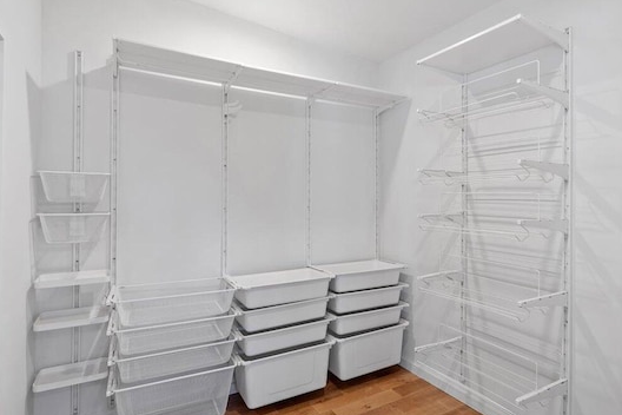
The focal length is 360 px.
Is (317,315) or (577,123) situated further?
(317,315)

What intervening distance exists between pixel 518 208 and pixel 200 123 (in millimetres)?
1968

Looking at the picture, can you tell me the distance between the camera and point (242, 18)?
2427 mm

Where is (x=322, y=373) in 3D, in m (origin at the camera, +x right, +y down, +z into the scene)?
(0.08, 1.06, 2.33)

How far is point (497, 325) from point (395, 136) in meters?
1.56

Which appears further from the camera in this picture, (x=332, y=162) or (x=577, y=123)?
(x=332, y=162)

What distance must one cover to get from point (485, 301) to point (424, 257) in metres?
0.54

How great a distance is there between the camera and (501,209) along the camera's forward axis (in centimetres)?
205

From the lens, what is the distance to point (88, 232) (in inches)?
79.3

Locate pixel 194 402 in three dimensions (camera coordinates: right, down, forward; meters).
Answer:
(-0.65, 1.10, 2.11)

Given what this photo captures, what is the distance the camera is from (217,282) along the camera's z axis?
2.36 meters

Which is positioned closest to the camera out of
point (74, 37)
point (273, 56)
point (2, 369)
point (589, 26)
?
point (2, 369)

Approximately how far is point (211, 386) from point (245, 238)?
894mm

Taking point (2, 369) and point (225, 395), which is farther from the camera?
point (225, 395)

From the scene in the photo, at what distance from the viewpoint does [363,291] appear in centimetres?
248

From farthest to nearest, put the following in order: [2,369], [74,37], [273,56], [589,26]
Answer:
[273,56] → [74,37] → [589,26] → [2,369]

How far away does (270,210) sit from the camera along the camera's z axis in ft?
8.45

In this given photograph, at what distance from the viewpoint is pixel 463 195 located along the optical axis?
2.29m

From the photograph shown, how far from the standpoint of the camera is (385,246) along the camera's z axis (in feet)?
9.77

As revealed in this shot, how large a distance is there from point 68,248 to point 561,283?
254 cm

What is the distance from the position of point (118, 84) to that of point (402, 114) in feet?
6.37

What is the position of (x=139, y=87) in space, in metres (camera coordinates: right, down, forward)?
(-0.99, -0.70, 2.16)

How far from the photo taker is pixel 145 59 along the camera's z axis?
6.69ft
